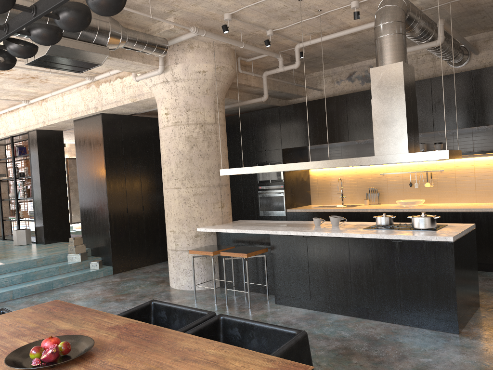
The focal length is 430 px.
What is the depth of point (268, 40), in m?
6.25
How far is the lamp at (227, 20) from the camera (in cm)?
557.4
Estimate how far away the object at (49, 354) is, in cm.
221.8
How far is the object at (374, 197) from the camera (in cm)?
835.9
